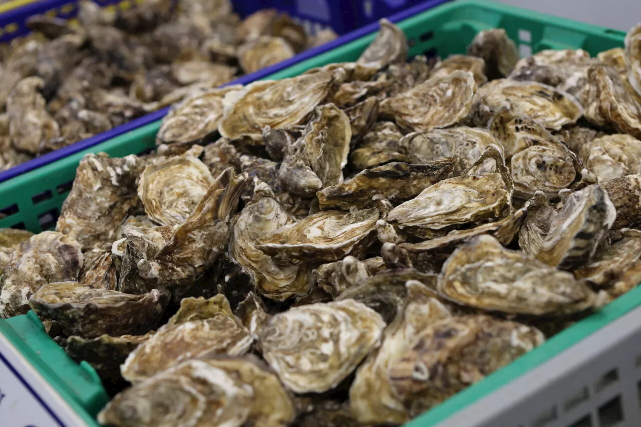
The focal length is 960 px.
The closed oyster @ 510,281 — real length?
10.0 cm
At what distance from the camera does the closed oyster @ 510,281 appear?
61.8 cm
